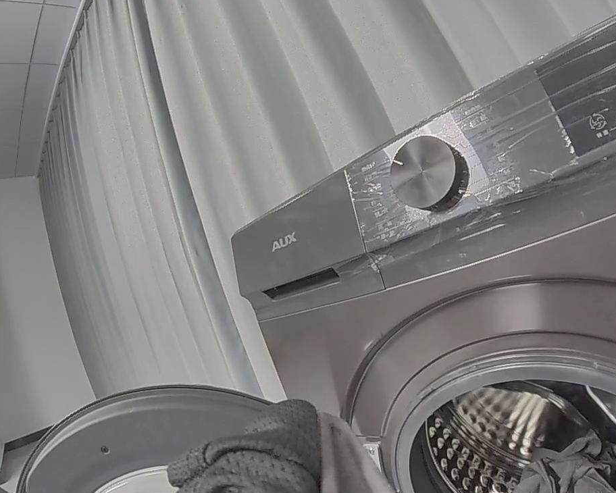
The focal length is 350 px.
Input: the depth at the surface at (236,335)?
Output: around 122.1 cm
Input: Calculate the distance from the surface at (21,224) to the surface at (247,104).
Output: around 360.4 cm
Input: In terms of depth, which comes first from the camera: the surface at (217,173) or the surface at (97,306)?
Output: the surface at (217,173)
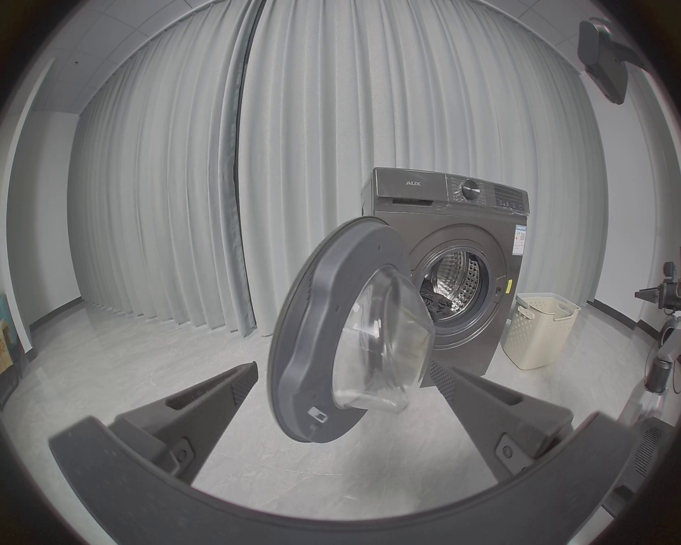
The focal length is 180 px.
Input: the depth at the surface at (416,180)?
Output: around 45.8 cm
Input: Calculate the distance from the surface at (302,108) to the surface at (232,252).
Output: around 85.5 cm
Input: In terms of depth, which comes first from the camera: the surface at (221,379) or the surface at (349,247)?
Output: the surface at (221,379)
